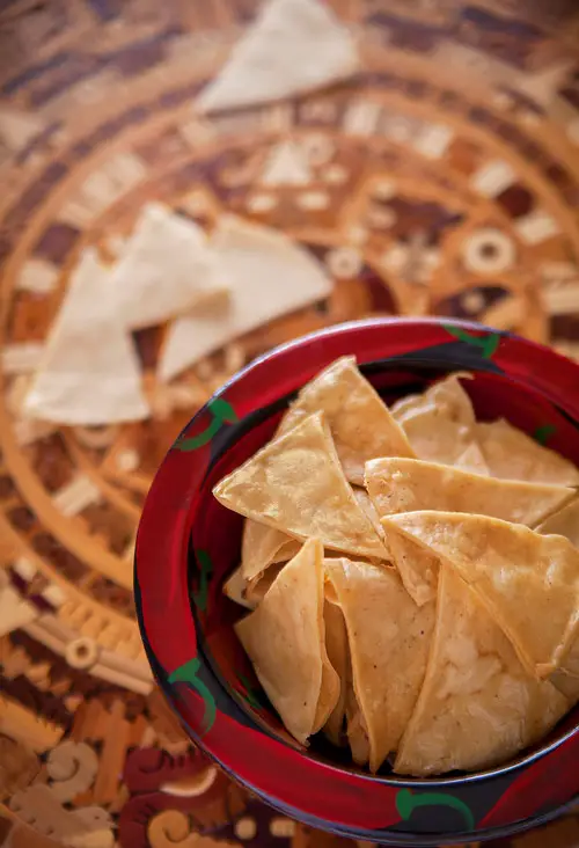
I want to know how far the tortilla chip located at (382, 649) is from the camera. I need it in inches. Approx. 15.6 inches
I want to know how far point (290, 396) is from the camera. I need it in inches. Approx. 17.5 inches
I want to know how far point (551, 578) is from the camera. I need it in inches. Approx. 15.6 inches
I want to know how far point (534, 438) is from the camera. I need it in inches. Approx. 18.0 inches
